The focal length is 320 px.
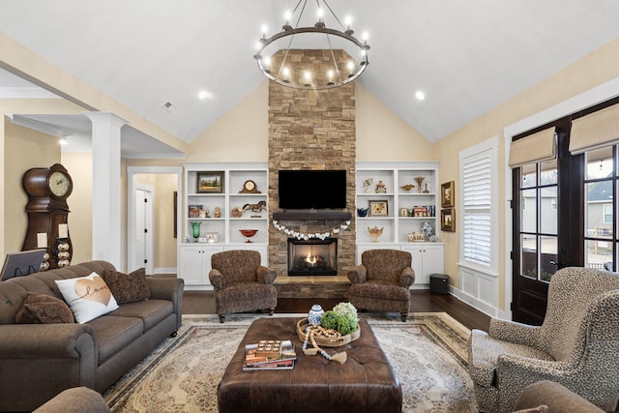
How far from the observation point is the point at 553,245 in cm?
343

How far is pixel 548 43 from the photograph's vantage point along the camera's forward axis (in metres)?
3.07

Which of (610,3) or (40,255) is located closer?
(610,3)

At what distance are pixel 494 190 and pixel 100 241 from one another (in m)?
5.21

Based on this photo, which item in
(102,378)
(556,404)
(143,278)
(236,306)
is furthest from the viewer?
(236,306)

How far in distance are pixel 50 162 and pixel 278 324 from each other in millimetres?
4510

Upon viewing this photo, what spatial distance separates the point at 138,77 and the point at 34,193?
224 centimetres

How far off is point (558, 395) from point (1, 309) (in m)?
3.48

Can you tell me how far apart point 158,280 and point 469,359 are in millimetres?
3297

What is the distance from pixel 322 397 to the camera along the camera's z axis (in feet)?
6.31

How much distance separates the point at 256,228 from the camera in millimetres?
6430

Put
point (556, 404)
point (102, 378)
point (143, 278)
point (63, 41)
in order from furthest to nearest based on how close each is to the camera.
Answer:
point (143, 278)
point (63, 41)
point (102, 378)
point (556, 404)

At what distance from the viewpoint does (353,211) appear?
20.0 feet

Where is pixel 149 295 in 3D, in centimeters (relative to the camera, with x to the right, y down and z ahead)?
(-181, 101, 359)

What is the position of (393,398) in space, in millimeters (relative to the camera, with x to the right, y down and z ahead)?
(507, 1160, 1924)

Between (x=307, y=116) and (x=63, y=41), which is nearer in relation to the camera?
(x=63, y=41)

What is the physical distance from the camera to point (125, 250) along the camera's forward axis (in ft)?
21.2

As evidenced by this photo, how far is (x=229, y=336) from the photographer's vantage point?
3.71 m

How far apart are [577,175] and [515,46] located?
4.84 feet

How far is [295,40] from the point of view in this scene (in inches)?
223

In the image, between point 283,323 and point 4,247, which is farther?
point 4,247

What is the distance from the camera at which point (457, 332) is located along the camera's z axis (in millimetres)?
3803

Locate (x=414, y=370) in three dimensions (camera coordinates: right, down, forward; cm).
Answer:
(95, 149, 287)
